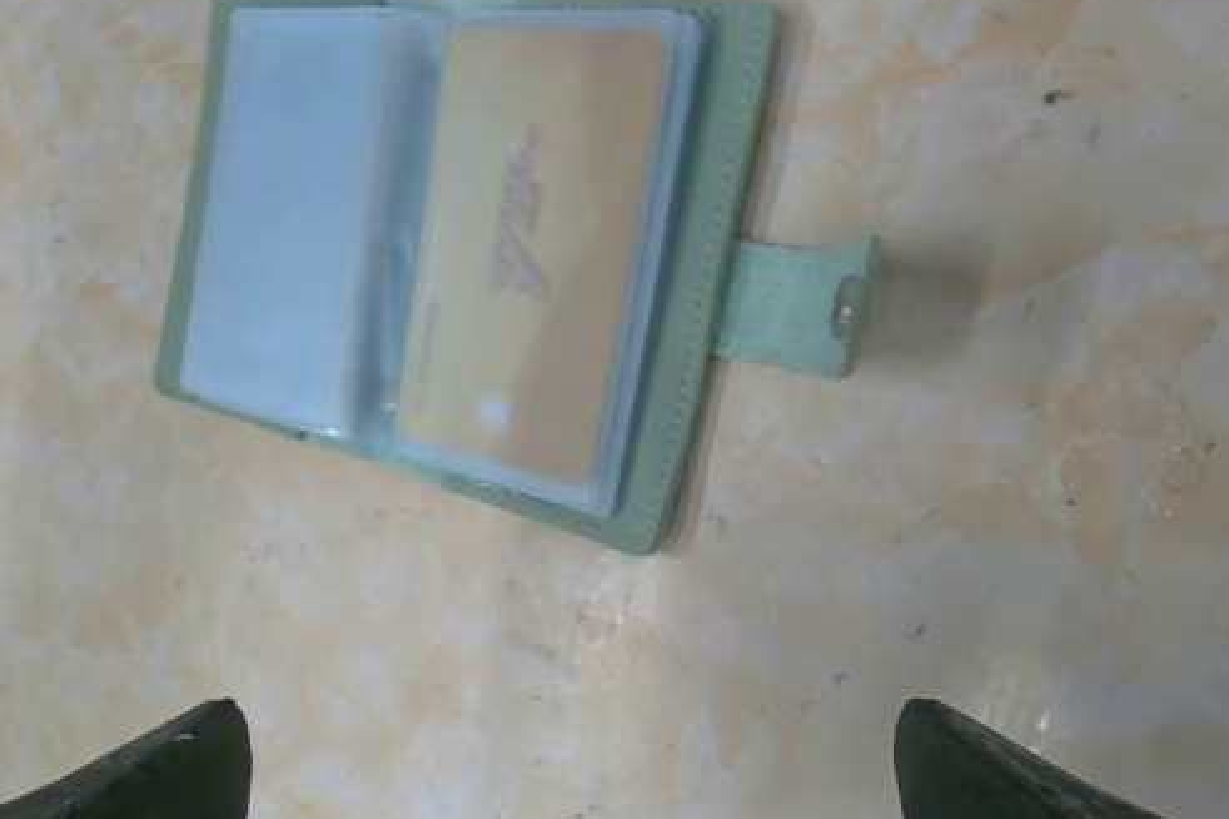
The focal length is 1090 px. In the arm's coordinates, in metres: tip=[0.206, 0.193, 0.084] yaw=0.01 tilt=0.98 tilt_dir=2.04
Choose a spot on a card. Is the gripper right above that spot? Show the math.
Card: pixel (551, 93)
Spot straight below the gripper: (781, 670)
Error right in the image: about -0.041 m
Error up in the image: about 0.112 m
Image right, in the arm's axes = (cos(yaw), sin(yaw)) = (cos(0.01), sin(0.01)) = (1.000, 0.010)
Image up, in the arm's axes = (-sin(yaw), cos(yaw)) = (-0.010, 1.000)
Move = error right * image right + error up * image up = -0.041 * (1.000, 0.010) + 0.112 * (-0.010, 1.000) = (-0.042, 0.112) m
Target = tip + move = (0.206, 0.193) + (-0.042, 0.112) = (0.164, 0.305) m
Length of the move = sqrt((-0.042)^2 + 0.112^2) = 0.120 m
Lined up (within 0.02 m)? 0.120 >= 0.02, so no
